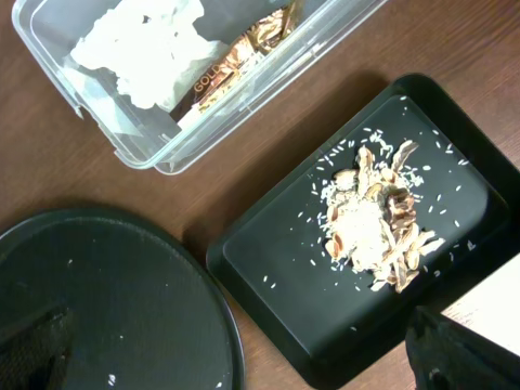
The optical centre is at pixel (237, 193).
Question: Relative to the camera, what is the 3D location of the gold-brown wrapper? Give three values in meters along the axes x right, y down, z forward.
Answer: (0.032, -0.157, 0.337)

